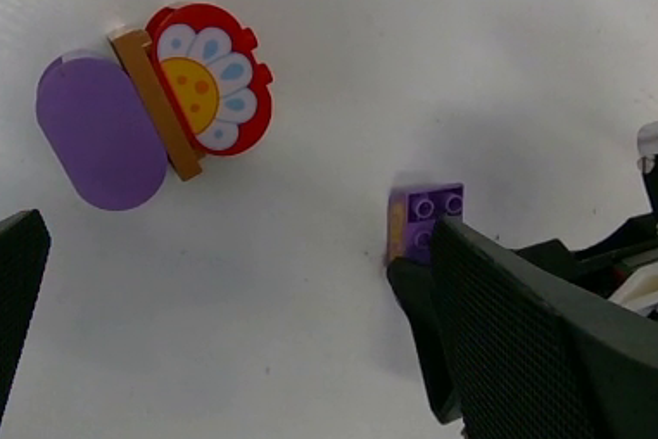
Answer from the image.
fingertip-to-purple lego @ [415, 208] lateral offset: 0.08 m right
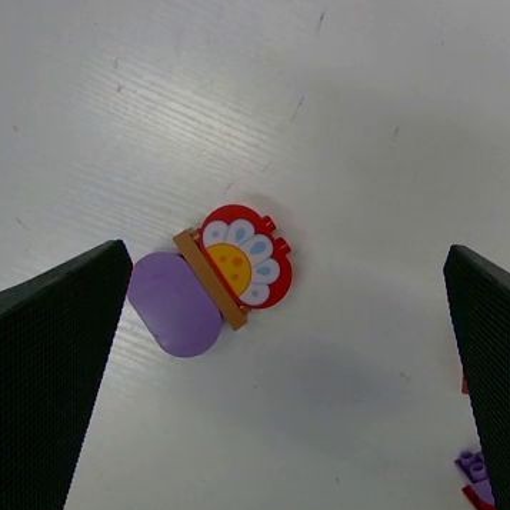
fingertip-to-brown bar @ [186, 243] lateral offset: 0.06 m left
